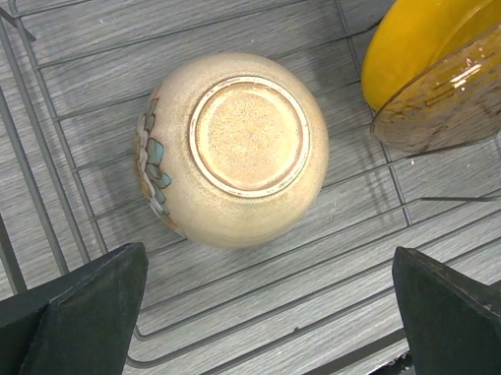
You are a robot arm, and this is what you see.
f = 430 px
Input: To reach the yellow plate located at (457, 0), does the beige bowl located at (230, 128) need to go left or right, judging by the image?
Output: right
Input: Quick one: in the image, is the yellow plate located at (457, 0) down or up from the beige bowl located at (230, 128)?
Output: up
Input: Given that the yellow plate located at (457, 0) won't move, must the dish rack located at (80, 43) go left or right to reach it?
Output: right
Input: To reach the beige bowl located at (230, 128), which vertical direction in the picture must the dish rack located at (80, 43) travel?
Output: down
